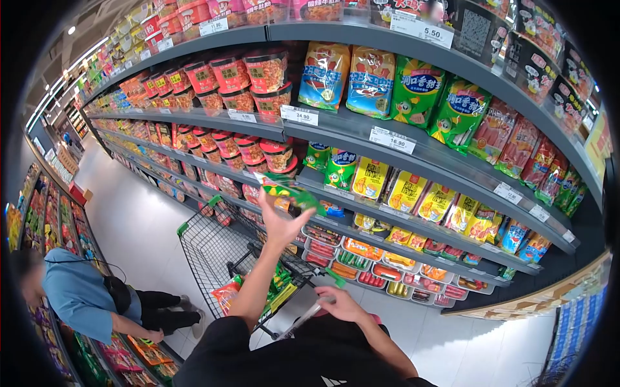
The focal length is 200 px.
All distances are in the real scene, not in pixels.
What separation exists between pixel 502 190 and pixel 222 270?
1.38 meters

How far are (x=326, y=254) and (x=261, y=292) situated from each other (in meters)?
0.81

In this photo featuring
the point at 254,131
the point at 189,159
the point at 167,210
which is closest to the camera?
the point at 254,131

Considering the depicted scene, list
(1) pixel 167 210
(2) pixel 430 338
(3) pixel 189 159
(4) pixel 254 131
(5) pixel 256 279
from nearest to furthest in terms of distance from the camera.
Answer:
(5) pixel 256 279
(4) pixel 254 131
(3) pixel 189 159
(2) pixel 430 338
(1) pixel 167 210

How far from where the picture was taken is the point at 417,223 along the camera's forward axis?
0.57 meters

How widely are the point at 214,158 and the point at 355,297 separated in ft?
4.67

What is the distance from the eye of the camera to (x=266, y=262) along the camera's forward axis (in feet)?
1.47

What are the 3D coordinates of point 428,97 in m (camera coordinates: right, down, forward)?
(0.276, -0.252, 0.373)

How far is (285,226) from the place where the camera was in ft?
1.43

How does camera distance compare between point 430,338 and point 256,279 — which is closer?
point 256,279

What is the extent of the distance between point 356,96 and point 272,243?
0.42m

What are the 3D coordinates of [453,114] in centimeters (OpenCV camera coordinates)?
(33.9, -21.3, 35.7)

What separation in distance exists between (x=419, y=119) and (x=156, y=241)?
99.82 inches

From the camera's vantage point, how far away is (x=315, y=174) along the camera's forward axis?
26.80 inches

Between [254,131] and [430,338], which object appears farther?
[430,338]

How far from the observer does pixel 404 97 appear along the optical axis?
40.1 centimetres

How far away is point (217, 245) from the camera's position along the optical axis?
116.6 cm

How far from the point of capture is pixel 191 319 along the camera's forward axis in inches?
46.83

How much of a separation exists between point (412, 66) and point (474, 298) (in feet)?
4.50

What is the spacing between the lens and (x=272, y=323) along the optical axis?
125.9 centimetres

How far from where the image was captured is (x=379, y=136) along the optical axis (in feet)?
1.30

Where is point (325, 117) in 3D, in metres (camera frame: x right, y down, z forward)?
(0.032, -0.208, 0.458)
